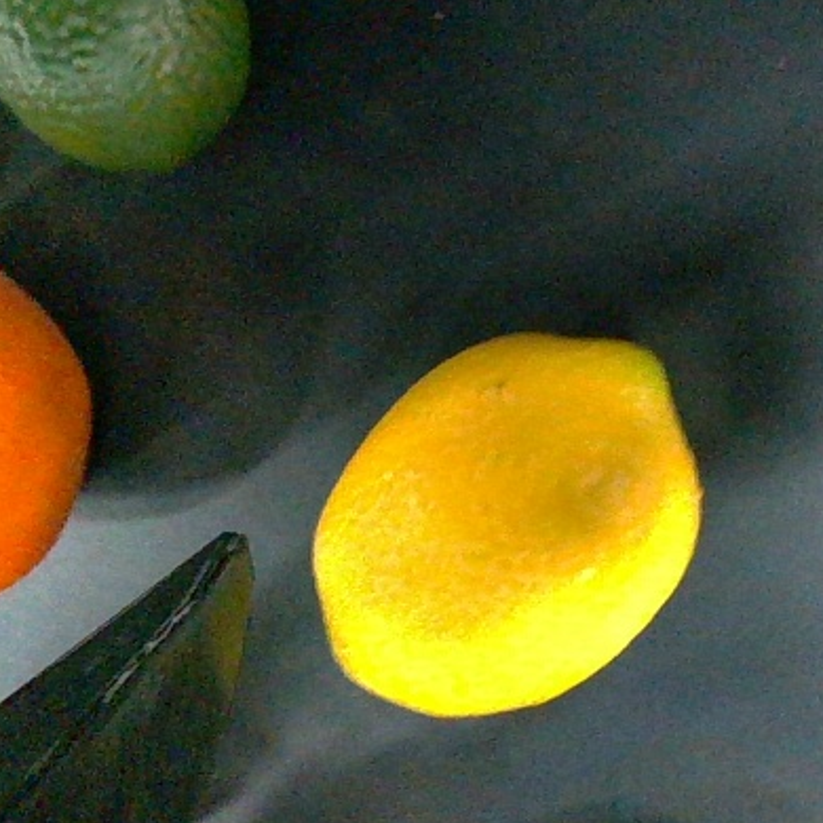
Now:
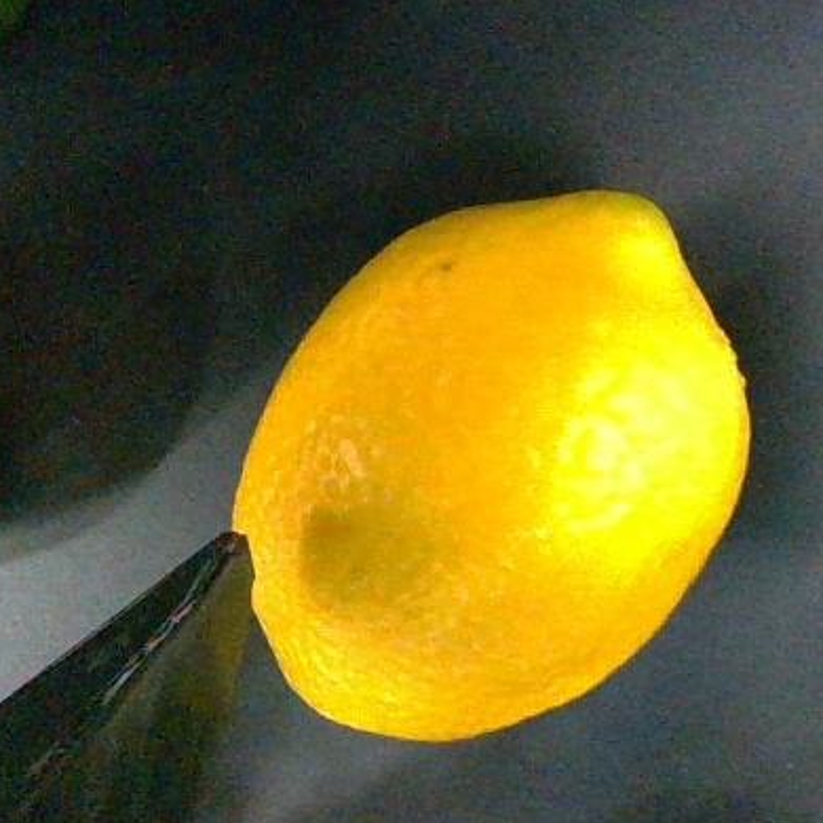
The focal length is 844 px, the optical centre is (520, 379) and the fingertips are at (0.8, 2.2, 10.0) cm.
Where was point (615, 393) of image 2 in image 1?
[601, 491]
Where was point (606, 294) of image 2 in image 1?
[608, 421]
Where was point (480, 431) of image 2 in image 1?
[503, 503]
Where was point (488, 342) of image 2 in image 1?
[520, 443]
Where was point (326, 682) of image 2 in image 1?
[362, 657]
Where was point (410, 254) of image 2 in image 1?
[478, 367]
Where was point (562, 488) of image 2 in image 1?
[552, 550]
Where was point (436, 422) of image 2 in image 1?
[474, 492]
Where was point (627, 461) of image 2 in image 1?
[600, 539]
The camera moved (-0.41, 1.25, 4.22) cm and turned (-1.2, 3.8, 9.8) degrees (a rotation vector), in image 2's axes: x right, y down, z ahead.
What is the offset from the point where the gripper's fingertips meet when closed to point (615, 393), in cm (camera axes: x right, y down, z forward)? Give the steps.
Match in image 1: (601, 491)
Lens distortion: small
With the camera's turn undone = (601, 491) rotated by (1.2, -3.8, -9.8) degrees = (561, 462)
Disparity in y = 462 − 393 = 69 px
Pixels from centre = 462 − 379 = 83 px
Depth = (focal length × move down − pixels from centre × move ahead) ÷ disparity = (844 × 1.25 − 83 × 4.22) ÷ 69 = (1055 − 350.26) ÷ 69 = 704.74 ÷ 69 = 10.2 cm
Right of the camera = (x − centre x) × depth ÷ focal length = (615 − 520) × 10.2 ÷ 844 = 1.1 cm
Down from the camera = (y − centre y) × depth ÷ focal length = (393 − 379) × 10.2 ÷ 844 = 0.2 cm
Offset = (right, down, depth) − fingertips = (1.1, 0.2, 10.2) − (0.8, 2.2, 10.0) = (0.3, -2.0, 0.2) cm
Between the fingers? maybe
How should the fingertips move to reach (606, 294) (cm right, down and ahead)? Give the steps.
Match in image 1: (608, 421)
Lens distortion: small
With the camera's turn undone = (608, 421) rotated by (1.2, -3.8, -9.8) degrees = (556, 392)
Disparity in y = 392 − 294 = 98 px
Pixels from centre = 392 − 379 = 13 px
Depth = (focal length × move down − pixels from centre × move ahead) ÷ disparity = (844 × 1.25 − 13 × 4.22) ÷ 98 = (1055 − 54.86) ÷ 98 = 1000.14 ÷ 98 = 10.2 cm
Right of the camera = (x − centre x) × depth ÷ focal length = (606 − 520) × 10.2 ÷ 844 = 1.0 cm
Down from the camera = (y − centre y) × depth ÷ focal length = (294 − 379) × 10.2 ÷ 844 = -1.0 cm
Offset = (right, down, depth) − fingertips = (1.0, -1.0, 10.2) − (0.8, 2.2, 10.0) = (0.2, -3.2, 0.2) cm
Between the fingers? no
